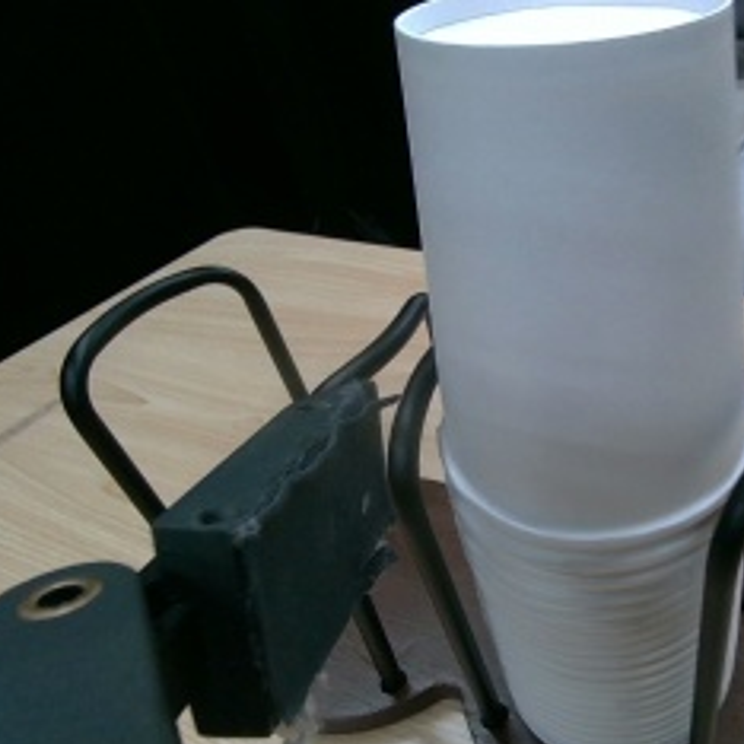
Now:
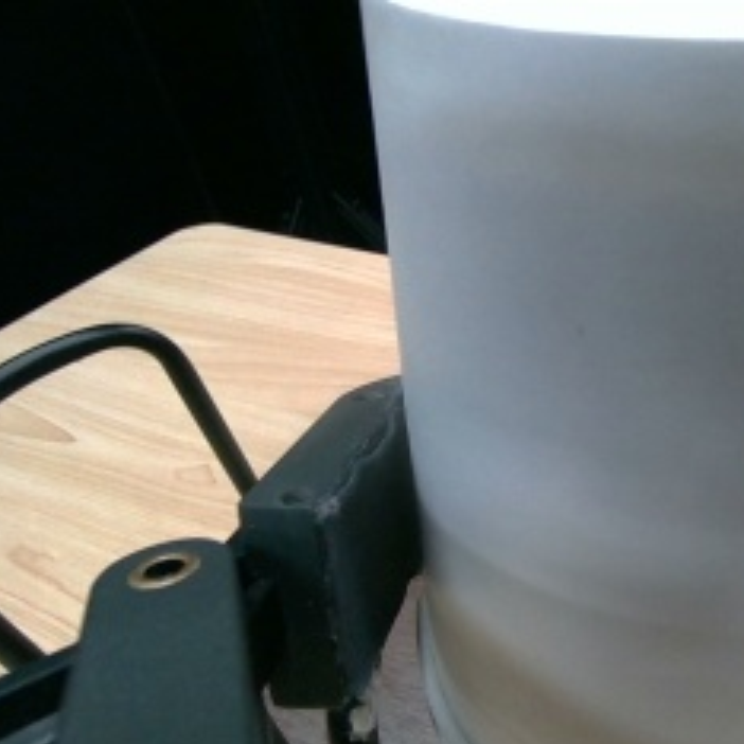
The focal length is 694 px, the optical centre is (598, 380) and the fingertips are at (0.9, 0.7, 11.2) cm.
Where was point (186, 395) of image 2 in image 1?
[262, 329]
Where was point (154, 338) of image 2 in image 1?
[235, 277]
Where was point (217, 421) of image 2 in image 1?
[285, 355]
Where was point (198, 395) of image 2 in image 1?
[271, 330]
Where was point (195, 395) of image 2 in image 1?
[269, 329]
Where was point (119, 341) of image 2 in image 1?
[208, 279]
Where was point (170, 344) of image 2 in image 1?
[248, 284]
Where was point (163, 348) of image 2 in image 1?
[243, 285]
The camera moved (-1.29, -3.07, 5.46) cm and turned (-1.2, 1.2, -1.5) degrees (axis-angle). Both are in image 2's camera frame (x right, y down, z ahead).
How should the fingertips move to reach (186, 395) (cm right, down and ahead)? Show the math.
Same point in image 1: (262, 329)
Lens distortion: small
Without the rotation = (262, 329) rotated by (1.2, -1.2, 1.5) degrees = (245, 305)
Parallax in y = 305 − 395 = -90 px
Pixels from centre = 305 − 380 = -75 px
Depth = (focal length × move down − pixels from centre × move ahead) / parallax = (694 × (-3.07) − (-75) × 5.46) / (-90) = (-2130.58 − (-409.5)) / (-90) = -1721.08 / (-90) = 19.1 cm
Right of the camera ≈ -11.5 cm
Down from the camera ≈ 0.4 cm
From the fingertips = (right, down, depth) − fingertips = (-11.5, 0.4, 19.1) − (0.9, 0.7, 11.2) = (-12.4, -0.3, 7.9) cm
If I closed now, would that point be between the fingertips? no
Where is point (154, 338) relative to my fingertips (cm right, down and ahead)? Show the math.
Same point in image 1: (235, 277)
Lens distortion: small
Without the rotation = (235, 277) rotated by (1.2, -1.2, 1.5) degrees = (218, 251)
Parallax in y = 251 − 338 = -87 px
Pixels from centre = 251 − 380 = -129 px
Depth = (focal length × move down − pixels from centre × move ahead) / parallax = (694 × (-3.07) − (-129) × 5.46) / (-87) = (-2130.58 − (-704.34)) / (-87) = -1426.24 / (-87) = 16.4 cm
Right of the camera = (x − centre x) × depth / focal length = (154 − 598) × 16.4 / 694 = -10.5 cm
Down from the camera = (y − centre y) × depth / focal length = (338 − 380) × 16.4 / 694 = -1.0 cm
From the fingertips = (right, down, depth) − fingertips = (-10.5, -1.0, 16.4) − (0.9, 0.7, 11.2) = (-11.4, -1.7, 5.2) cm
If I closed now, would that point be between the fingertips? no
